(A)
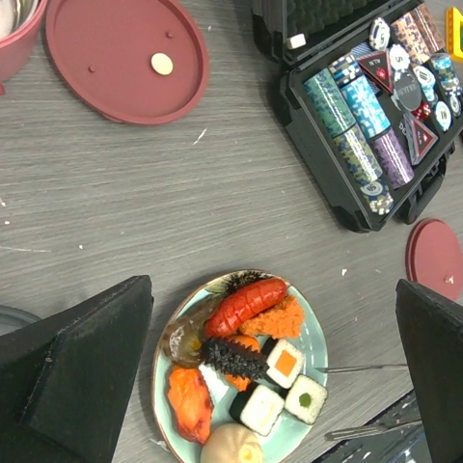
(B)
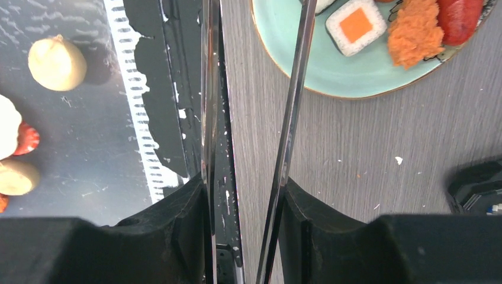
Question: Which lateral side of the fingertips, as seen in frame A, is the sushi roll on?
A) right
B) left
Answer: A)

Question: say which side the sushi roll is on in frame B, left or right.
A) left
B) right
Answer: B)

